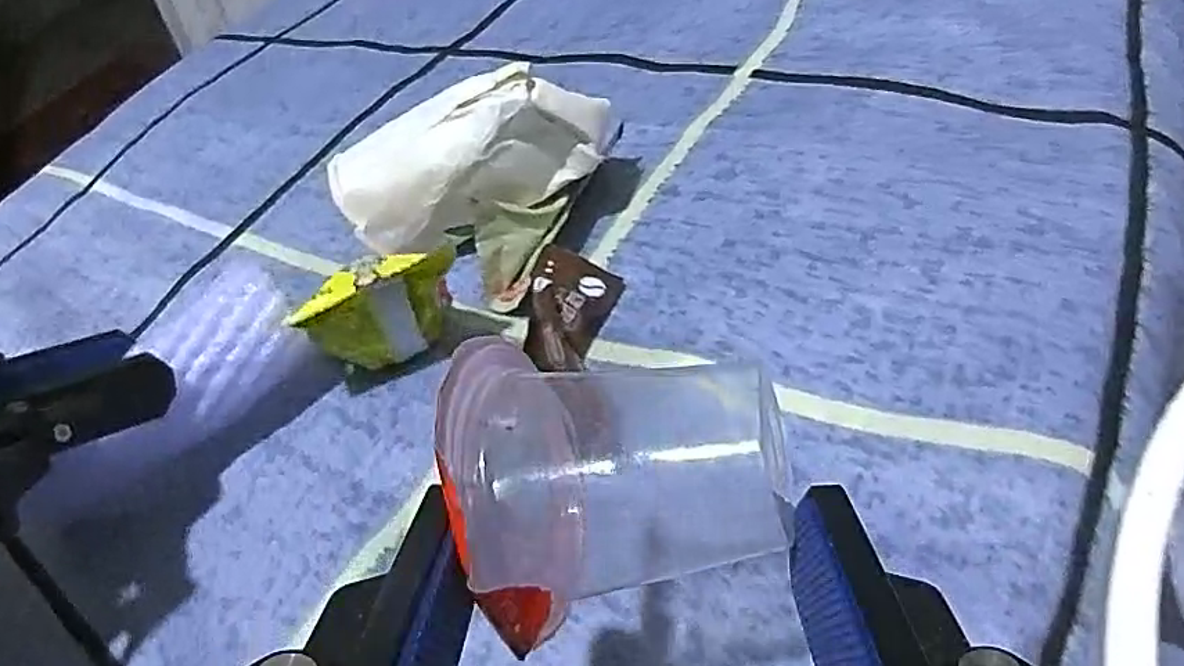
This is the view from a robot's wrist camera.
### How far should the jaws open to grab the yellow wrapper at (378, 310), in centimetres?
About 4.1 centimetres

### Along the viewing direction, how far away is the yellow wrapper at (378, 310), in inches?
About 8.9 inches

